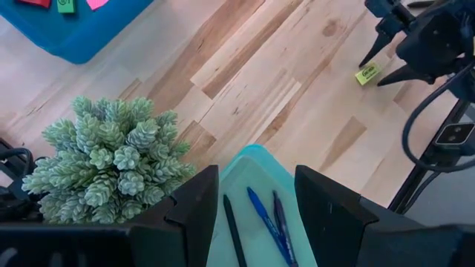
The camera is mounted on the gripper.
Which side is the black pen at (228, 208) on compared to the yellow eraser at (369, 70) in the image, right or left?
left

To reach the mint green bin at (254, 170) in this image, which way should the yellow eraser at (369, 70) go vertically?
down

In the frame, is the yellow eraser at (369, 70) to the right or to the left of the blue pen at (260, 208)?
right

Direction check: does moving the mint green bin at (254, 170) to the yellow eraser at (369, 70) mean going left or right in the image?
right

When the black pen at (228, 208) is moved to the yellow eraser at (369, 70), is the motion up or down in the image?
up

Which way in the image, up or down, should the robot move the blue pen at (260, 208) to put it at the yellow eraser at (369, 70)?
up

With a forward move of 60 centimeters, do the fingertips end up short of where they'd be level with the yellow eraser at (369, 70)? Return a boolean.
false

